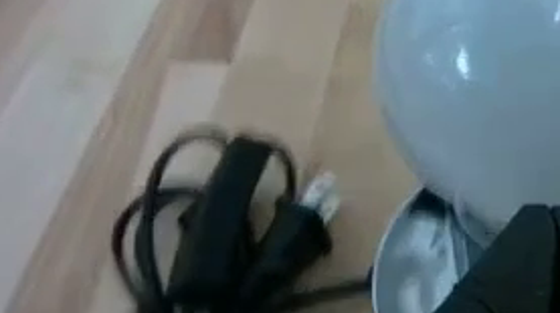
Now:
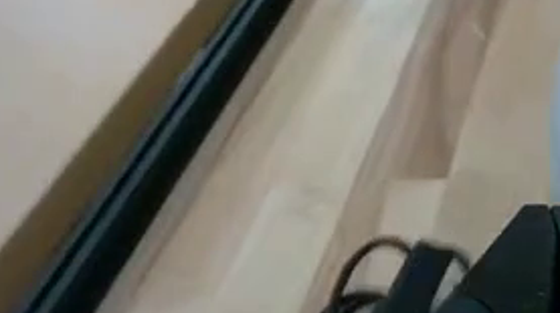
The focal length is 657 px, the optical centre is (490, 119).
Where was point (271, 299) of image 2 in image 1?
[34, 176]
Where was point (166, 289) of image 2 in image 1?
out of view
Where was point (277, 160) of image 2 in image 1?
[43, 33]
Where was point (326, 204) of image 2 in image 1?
[98, 81]
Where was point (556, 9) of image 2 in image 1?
out of view
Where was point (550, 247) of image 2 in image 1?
on the gripper
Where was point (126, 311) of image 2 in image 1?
out of view
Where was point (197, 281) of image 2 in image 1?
out of view
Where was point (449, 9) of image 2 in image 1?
out of view
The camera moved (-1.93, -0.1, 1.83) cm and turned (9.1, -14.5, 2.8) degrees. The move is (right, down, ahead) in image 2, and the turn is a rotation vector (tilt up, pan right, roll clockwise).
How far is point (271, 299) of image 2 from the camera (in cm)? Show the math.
Match in image 1: (34, 176)
Lens distortion: too large to triangulate
Depth by eye ≈ 26.6 cm
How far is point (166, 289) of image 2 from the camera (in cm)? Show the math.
Match in image 1: out of view, so can't triangulate
Depth by eye ≈ 28.4 cm
